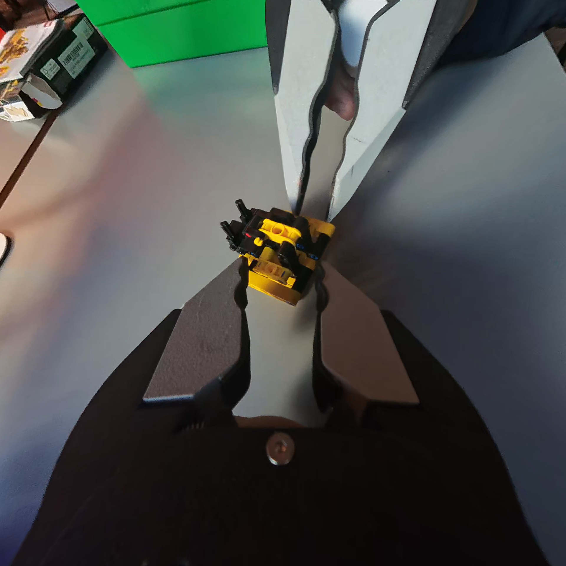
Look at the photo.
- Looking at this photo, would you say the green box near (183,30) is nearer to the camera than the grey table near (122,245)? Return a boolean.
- False
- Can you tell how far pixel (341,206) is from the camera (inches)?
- 5.6 inches.
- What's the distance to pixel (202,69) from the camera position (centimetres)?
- 31.0 centimetres.
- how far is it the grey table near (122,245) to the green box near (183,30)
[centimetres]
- 28.7 centimetres.
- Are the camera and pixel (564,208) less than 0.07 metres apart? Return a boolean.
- False
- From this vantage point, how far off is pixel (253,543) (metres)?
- 0.039 metres.
